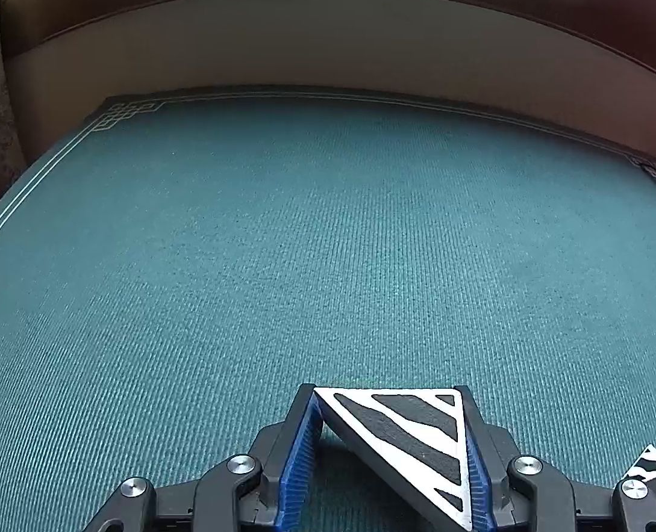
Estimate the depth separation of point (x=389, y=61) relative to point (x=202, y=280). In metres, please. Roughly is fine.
0.18 metres
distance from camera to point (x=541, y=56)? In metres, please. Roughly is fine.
0.33 metres
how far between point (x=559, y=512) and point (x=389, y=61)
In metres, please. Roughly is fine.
0.42 metres
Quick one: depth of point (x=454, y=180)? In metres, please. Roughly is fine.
0.25 metres
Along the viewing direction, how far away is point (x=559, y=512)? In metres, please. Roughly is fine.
0.05 metres
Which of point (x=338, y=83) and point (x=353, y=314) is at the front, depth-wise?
Point (x=353, y=314)
